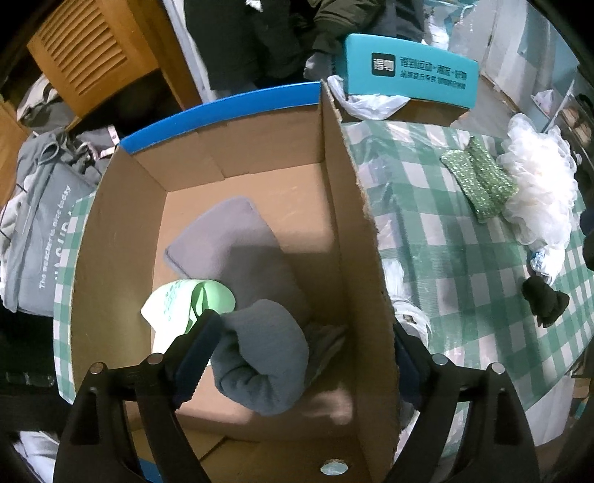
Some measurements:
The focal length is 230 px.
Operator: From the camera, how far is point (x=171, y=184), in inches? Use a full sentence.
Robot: Along the camera's viewing axis, point (x=171, y=184) is 9.6 in out.
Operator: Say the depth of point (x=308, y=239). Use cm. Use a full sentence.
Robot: The z-distance from the camera to point (x=308, y=239) is 21.8 cm.
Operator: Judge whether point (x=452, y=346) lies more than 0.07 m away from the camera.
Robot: Yes.
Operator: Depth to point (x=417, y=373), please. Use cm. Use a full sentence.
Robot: The z-distance from the camera to point (x=417, y=373) is 6.2 cm.
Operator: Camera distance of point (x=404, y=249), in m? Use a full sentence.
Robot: From the lens, point (x=404, y=249) is about 0.194 m away.
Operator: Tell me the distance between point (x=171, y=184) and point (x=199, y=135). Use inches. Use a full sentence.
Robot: The direct distance between point (x=171, y=184) and point (x=199, y=135) works out to 3.4 in.
